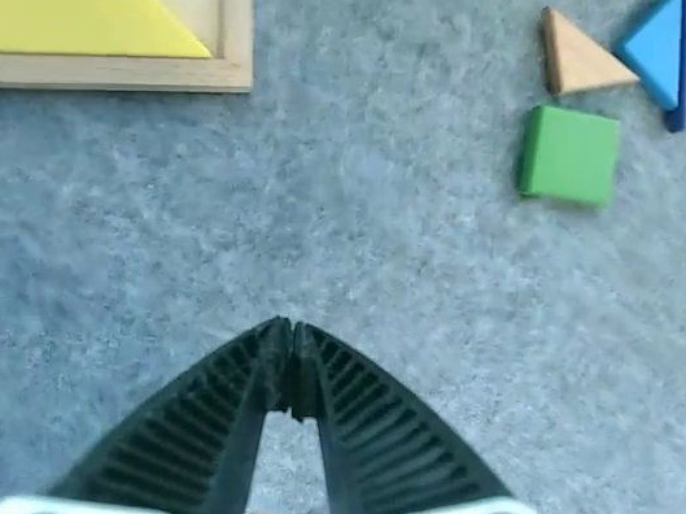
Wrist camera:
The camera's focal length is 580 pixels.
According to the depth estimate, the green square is 22.9 cm from the camera.
